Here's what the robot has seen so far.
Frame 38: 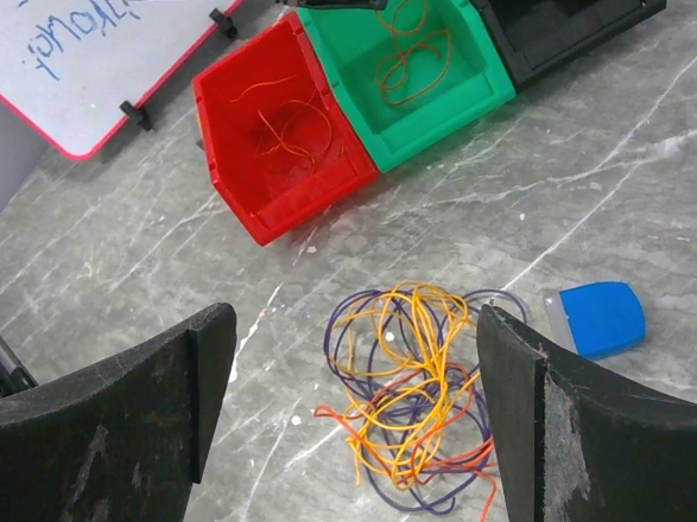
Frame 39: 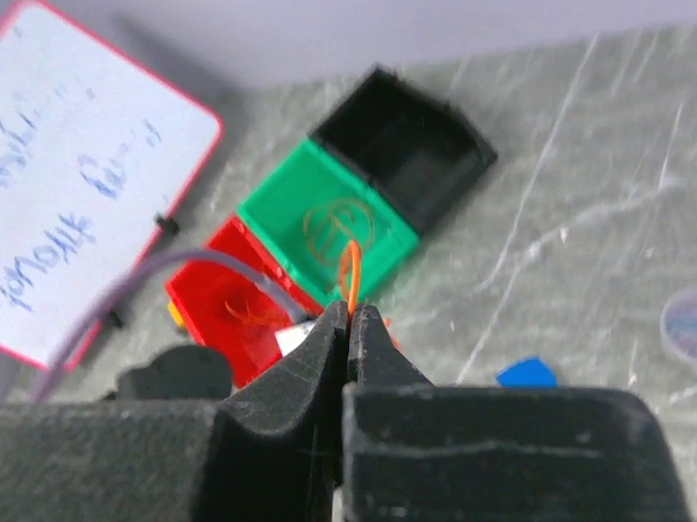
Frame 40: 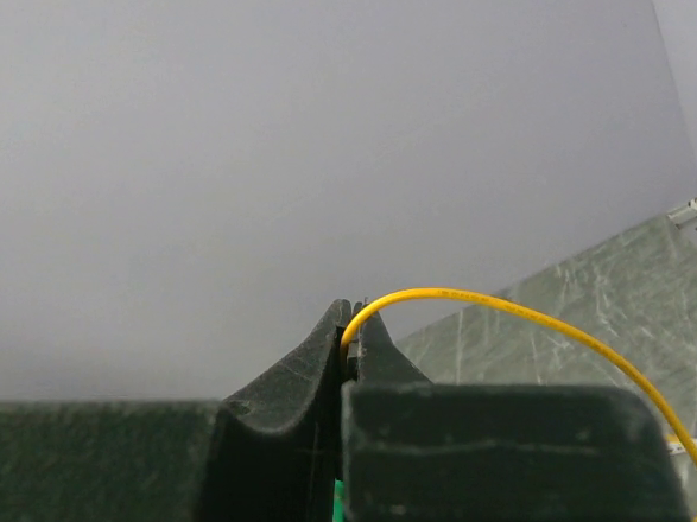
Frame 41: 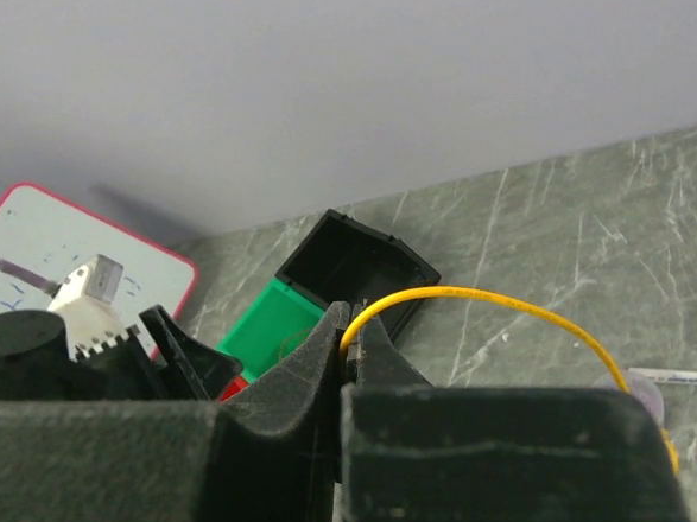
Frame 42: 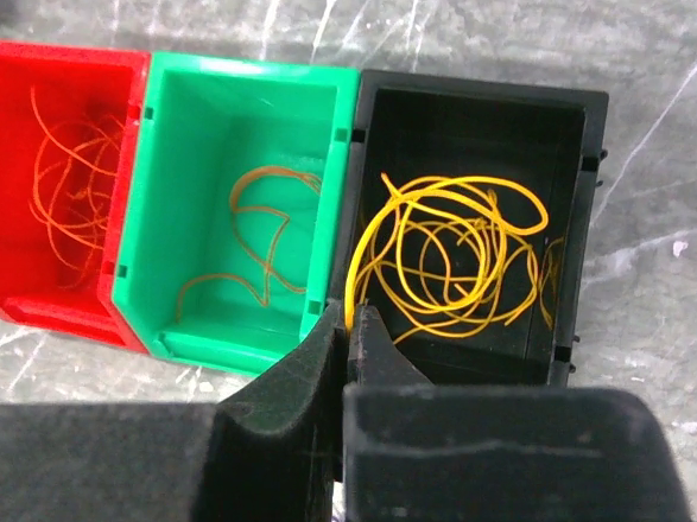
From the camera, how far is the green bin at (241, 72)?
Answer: 27.4 cm.
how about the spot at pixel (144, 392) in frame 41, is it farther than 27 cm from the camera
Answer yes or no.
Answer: yes
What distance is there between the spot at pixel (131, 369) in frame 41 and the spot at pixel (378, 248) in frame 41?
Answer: Somewhere around 35.2 cm.
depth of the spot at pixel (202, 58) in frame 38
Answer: The depth is 65.2 cm.
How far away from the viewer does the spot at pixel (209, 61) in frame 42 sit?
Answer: It's roughly 27.9 cm from the lens.
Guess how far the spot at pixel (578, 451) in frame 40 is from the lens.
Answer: It's 3.1 cm away.
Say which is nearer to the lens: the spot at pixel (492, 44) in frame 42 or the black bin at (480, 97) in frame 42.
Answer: The closer one is the black bin at (480, 97) in frame 42.
